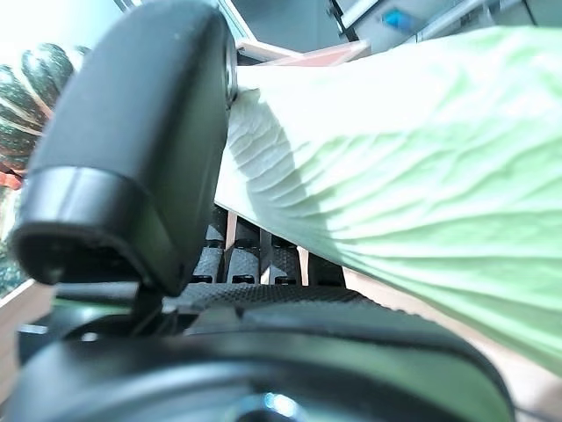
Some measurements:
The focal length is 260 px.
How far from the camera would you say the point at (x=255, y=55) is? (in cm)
81.8 cm
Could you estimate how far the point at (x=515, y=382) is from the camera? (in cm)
28.9 cm
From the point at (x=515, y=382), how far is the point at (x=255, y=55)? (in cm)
90.2 cm
